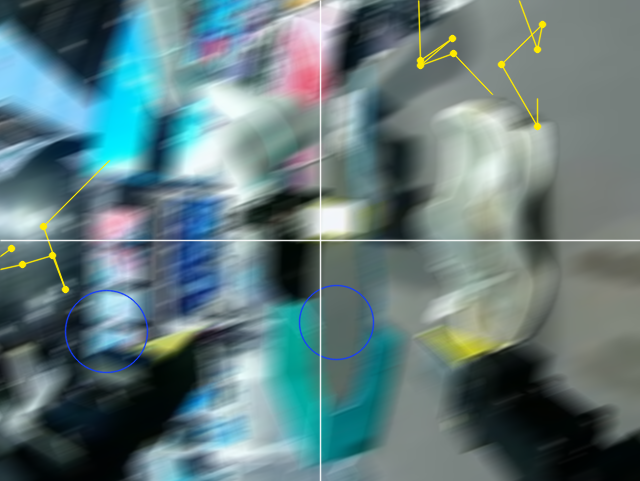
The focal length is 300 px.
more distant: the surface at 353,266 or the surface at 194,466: the surface at 194,466
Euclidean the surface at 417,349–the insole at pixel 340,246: 34.5 cm
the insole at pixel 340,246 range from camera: 21.5 cm
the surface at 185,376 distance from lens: 8.8 cm
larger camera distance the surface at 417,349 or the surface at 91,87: the surface at 91,87
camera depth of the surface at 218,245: 615.5 cm
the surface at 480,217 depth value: 24.2 cm
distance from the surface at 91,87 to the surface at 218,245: 450.4 cm
